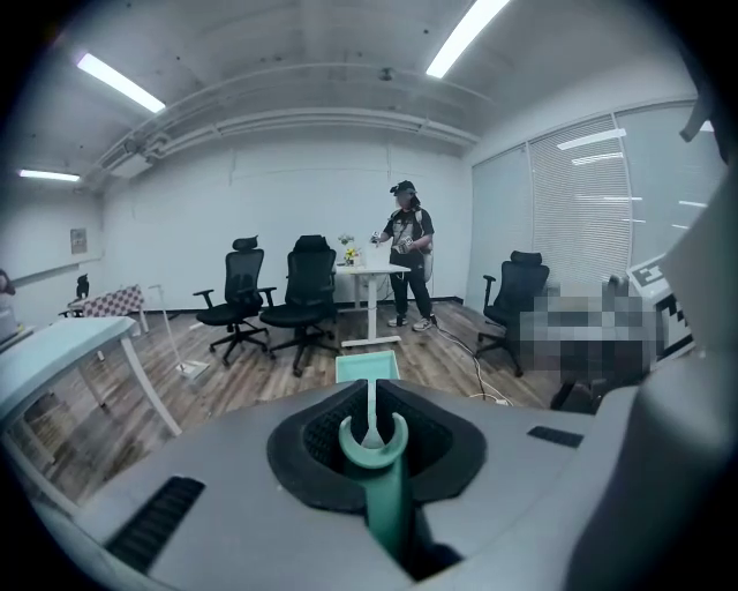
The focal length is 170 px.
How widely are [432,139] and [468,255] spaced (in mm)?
2139

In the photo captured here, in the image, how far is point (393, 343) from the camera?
172.8 cm

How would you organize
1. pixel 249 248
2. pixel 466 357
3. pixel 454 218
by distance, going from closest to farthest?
pixel 466 357
pixel 249 248
pixel 454 218

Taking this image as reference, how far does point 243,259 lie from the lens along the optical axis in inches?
62.89

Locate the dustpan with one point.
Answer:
[367,368]

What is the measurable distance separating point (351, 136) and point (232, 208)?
211.7 cm

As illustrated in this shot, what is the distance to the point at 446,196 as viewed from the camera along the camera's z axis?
2.594m

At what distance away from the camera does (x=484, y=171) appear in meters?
2.010

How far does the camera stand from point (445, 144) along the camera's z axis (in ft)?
7.736

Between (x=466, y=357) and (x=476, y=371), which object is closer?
(x=476, y=371)

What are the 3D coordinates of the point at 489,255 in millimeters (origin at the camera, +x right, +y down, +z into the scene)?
(1759, -583, 2237)

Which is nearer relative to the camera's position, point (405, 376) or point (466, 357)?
point (405, 376)

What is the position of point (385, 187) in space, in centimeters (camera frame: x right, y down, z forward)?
(24.2, -165.5, 241.8)

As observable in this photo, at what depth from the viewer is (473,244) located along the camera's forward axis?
100.21 inches

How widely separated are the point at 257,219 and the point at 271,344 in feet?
6.011

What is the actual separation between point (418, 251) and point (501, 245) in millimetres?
1341

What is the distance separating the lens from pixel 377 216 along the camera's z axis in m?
2.507

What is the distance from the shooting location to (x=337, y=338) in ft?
5.914
